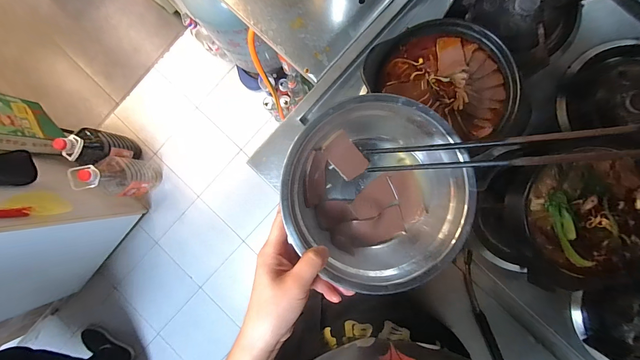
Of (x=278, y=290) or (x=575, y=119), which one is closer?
(x=278, y=290)

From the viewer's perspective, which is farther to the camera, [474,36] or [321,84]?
[321,84]

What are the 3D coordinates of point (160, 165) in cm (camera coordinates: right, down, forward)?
(-73.7, -6.6, 135.4)

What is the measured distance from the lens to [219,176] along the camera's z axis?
4.472 feet

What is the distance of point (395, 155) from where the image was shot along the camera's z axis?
34.9cm

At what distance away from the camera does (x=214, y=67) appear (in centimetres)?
133.8

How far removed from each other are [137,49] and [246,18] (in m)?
1.366

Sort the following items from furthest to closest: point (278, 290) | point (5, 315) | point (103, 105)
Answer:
1. point (103, 105)
2. point (5, 315)
3. point (278, 290)

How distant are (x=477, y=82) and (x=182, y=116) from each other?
129.1 cm

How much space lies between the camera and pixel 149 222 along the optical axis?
4.379 feet

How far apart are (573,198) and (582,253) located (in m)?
0.071

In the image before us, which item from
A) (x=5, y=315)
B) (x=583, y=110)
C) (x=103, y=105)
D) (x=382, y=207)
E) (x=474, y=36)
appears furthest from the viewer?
(x=103, y=105)

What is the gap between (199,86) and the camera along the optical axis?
4.421ft

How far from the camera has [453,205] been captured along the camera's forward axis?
1.017 feet

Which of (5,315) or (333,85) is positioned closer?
(333,85)

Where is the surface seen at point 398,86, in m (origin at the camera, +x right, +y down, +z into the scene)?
(0.113, -0.134, 0.421)

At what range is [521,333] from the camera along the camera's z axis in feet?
1.663

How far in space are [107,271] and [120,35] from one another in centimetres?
121.2

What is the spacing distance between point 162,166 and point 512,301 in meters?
1.385

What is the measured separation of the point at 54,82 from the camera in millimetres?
1549

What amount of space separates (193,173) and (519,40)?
4.202ft

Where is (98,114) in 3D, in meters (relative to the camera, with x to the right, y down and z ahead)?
(-1.150, -0.338, 1.518)

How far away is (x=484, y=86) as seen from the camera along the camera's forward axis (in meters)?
0.407
